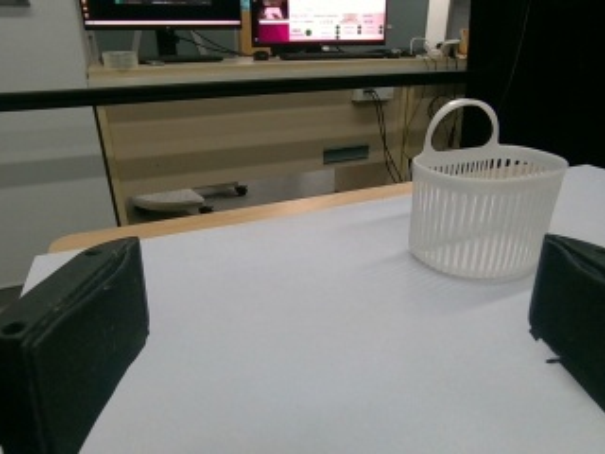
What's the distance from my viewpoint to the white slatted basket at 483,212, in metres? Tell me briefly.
0.33 m from the camera.

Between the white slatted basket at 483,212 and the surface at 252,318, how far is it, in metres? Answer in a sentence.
It's about 0.20 m.

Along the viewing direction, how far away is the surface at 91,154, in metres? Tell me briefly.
1.29 m or so.

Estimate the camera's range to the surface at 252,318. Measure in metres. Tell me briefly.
Close to 0.31 m.

